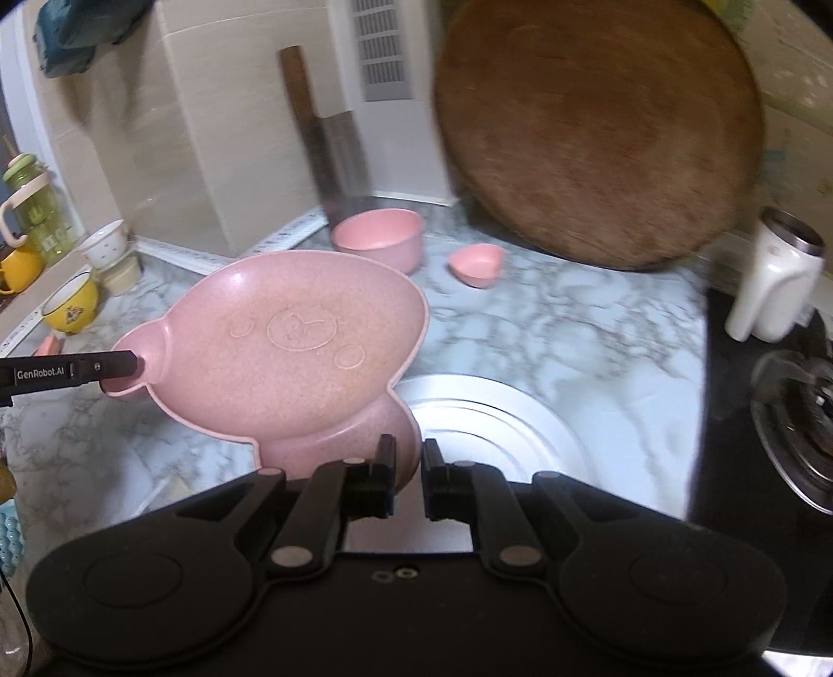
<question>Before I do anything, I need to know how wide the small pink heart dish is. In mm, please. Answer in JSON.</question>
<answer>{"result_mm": 66}</answer>
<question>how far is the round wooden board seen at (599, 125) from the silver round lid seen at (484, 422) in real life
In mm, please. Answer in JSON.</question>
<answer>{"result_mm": 325}</answer>
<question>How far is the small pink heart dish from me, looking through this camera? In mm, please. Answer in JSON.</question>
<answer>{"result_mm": 461}</answer>
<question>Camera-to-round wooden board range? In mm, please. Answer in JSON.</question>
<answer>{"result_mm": 318}</answer>
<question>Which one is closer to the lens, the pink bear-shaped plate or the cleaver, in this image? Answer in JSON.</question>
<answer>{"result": "pink bear-shaped plate"}</answer>
